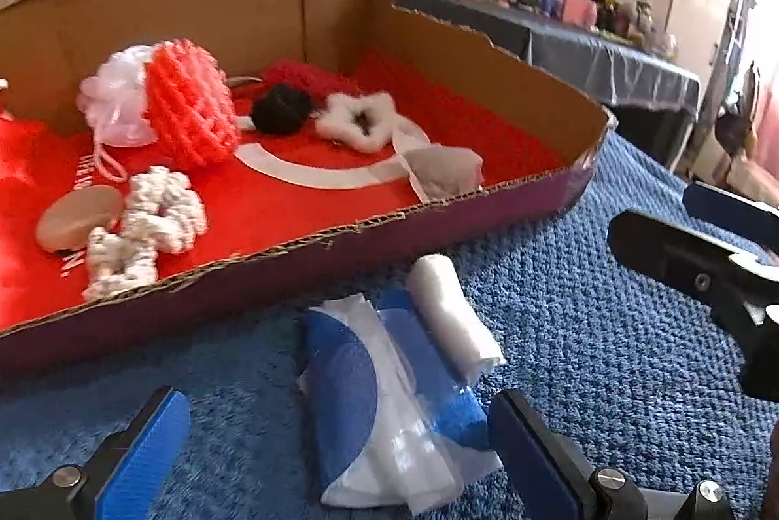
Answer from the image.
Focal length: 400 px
Which wording, closer to or farther from, turns 'the black ball is ___ the lens than the white roll' into an incorrect statement?
Closer to
If the aim is to nudge the white pouf so it ends up nearer the white roll, should the gripper contact the white pouf on its left or right side from the camera's perspective?
Left
Which half of the photo should I crop off to keep the white pouf, left or right?
Right
Dragging a cursor across the photo from the right edge to the left edge, which would it pass first, the black ball or the white roll?
The white roll
If a second camera were placed far out along the first camera's view direction, facing back at it, which object would it see as closer, the white pouf or the white roll?
The white pouf
If this picture were rotated 90 degrees clockwise, which of the white roll or the black ball would be further left?
The white roll
